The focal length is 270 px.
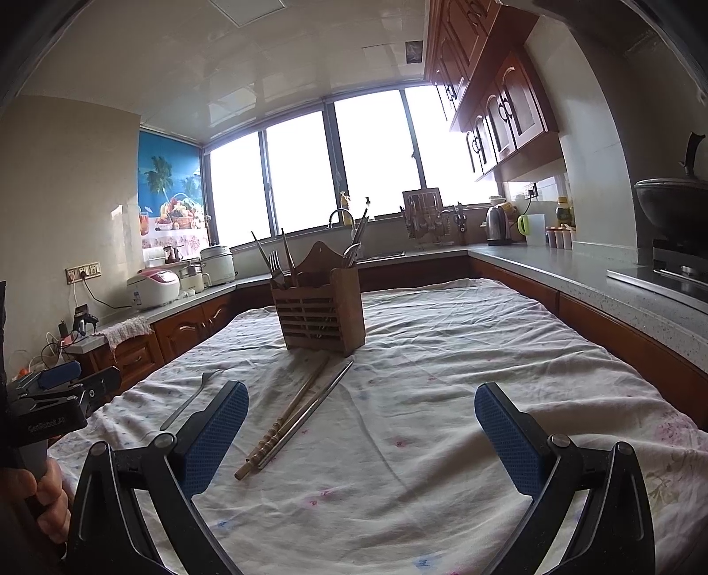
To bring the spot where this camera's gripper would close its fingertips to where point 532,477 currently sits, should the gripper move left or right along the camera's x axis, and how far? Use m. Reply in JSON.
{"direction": "right", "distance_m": 0.049}

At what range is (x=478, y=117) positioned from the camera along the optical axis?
4.255 feet

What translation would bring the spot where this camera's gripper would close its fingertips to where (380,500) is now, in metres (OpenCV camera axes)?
(0.013, 0.103, 0.026)

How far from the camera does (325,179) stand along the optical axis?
7.048 feet

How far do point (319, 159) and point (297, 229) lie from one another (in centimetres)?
65.0

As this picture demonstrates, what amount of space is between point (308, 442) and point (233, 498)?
9.3 centimetres

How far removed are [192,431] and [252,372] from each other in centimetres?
37.5

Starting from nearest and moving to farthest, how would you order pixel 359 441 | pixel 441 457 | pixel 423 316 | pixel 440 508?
pixel 440 508
pixel 441 457
pixel 359 441
pixel 423 316

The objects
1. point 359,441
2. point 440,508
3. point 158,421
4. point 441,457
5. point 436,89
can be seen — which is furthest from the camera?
point 436,89

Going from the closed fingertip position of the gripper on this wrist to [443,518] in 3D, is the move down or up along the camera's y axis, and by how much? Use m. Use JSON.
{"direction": "down", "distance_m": 0.101}

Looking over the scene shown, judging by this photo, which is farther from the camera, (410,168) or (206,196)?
(206,196)

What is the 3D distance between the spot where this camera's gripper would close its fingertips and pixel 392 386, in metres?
0.201

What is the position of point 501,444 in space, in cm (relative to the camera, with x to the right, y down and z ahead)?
(5.0, 5.0, 7.8)

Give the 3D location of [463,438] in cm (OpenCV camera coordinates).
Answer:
(8.6, 11.3, 19.5)

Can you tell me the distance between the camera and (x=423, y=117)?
1875 mm

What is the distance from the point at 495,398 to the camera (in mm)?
89

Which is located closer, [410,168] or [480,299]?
[480,299]

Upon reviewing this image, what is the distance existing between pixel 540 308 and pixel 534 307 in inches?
0.54

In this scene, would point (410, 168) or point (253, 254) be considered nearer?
point (410, 168)

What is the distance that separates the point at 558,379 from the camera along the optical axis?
237 mm

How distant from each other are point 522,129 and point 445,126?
1112 mm

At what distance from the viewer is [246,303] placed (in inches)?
65.40

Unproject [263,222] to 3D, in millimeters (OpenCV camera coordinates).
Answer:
(-885, -745, 2311)

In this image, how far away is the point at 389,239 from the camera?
1.957m

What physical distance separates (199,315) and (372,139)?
1.882m

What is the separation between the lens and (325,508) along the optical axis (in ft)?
0.502

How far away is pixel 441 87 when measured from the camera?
1499 millimetres
